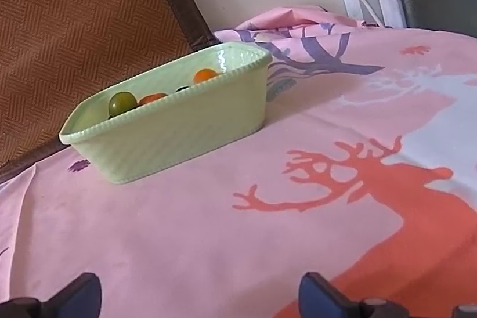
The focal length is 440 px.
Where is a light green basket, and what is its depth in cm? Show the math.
Location: (219, 111)
Opposite edges: (78, 152), (266, 75)
Apparent span = sqrt((266 - 78)^2 + (152 - 75)^2) = 203 px
Physical span: about 14.6 cm
Depth = focal length * physical span / apparent span = 440 * 14.6 / 203 = 31.6 cm
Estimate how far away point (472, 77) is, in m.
0.277
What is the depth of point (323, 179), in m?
0.238
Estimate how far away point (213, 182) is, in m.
0.280
